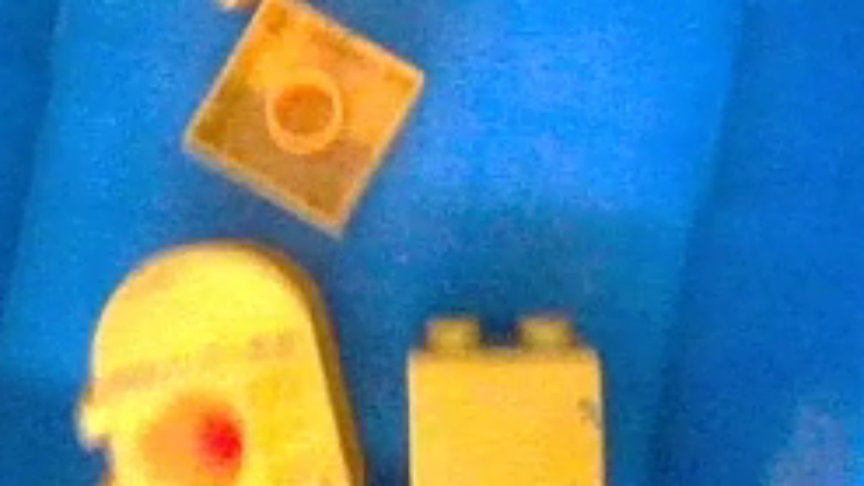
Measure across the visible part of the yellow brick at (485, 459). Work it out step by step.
Physical size ≈ 3.1 cm
Edges: (411, 459), (603, 459)
Apparent size = 603 − 411 = 192 px
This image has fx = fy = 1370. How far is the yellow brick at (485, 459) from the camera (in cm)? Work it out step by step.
Distance from the camera = focal length × physical size / apparent size = 1370 × 3.1 / 192 = 22.1 cm
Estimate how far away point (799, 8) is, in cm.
21.3
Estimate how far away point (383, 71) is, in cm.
24.0
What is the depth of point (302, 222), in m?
0.258
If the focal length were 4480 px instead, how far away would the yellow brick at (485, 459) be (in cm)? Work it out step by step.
Distance from the camera = focal length × physical size / apparent size = 4480 × 3.1 / 192 = 72.3 cm
